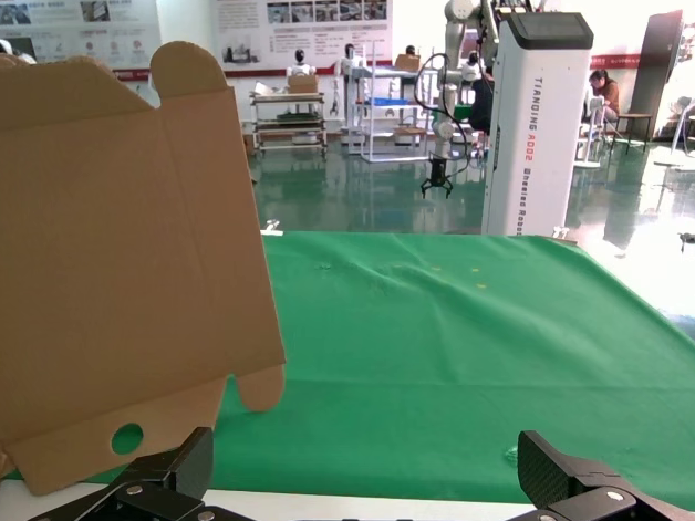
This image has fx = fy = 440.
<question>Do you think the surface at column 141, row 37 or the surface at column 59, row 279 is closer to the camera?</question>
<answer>the surface at column 59, row 279</answer>
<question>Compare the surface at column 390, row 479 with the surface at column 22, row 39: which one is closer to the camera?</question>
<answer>the surface at column 390, row 479</answer>
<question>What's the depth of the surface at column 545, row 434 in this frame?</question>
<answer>about 34 cm</answer>
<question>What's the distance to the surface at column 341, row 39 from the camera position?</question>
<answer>about 341 cm</answer>
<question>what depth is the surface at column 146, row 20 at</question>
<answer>about 346 cm</answer>
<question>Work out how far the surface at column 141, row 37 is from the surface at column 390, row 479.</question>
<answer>about 411 cm</answer>
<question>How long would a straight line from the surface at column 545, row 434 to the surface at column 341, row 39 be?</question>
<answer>about 360 cm</answer>
